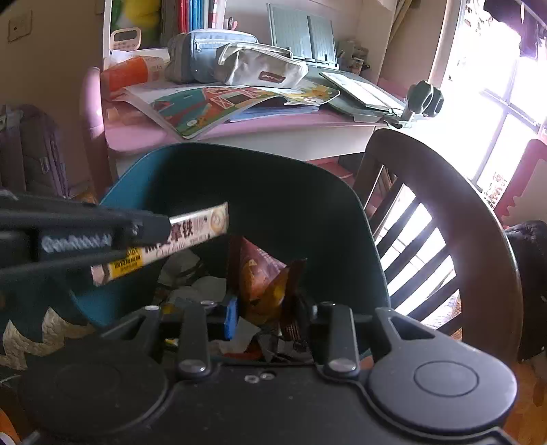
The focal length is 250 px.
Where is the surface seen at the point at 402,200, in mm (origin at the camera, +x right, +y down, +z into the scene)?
(237, -56, 409)

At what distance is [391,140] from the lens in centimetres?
38.2

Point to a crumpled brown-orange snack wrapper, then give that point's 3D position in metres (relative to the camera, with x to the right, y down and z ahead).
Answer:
(263, 277), at (-0.003, 0.023, 0.125)

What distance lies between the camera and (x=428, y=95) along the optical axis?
1.349 ft

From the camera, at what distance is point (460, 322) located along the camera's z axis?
193 mm

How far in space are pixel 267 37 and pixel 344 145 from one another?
50.7 cm

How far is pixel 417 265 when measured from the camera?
1.159 ft

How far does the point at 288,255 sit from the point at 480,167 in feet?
8.880

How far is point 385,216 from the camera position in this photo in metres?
0.441

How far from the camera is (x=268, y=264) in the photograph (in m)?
0.130

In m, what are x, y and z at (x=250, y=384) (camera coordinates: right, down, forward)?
(-0.004, 0.035, 0.051)

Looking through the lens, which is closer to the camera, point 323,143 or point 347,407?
point 347,407

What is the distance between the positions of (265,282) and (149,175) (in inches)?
7.28

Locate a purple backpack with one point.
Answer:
(38, 154)

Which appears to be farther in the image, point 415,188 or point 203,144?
point 415,188

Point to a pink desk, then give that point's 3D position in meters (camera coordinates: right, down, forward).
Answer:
(143,133), at (-0.158, -0.123, 0.274)

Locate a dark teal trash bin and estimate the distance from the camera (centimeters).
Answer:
[260,178], 28.3 centimeters

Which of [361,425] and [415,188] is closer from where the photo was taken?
[361,425]

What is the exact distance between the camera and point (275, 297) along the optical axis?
118 mm

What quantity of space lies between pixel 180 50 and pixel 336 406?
0.494m

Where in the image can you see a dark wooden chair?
[444, 192]

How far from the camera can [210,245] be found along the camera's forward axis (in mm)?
332
